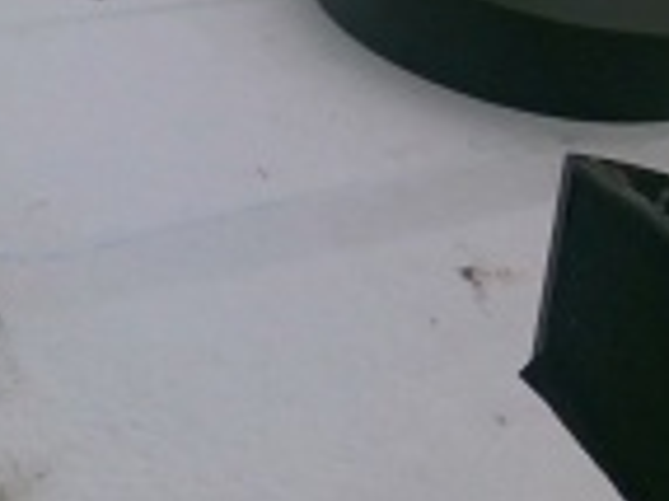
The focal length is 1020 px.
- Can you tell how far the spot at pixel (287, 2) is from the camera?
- The spot at pixel (287, 2) sits about 34.5 cm away.
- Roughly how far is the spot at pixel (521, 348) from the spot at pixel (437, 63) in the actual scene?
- 11.0 cm or so.
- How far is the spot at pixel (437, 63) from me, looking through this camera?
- About 31.6 cm.
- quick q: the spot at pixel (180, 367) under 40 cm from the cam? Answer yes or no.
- Yes
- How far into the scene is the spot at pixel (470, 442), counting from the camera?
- Roughly 21.3 cm from the viewpoint.
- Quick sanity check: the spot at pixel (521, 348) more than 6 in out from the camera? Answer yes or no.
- Yes
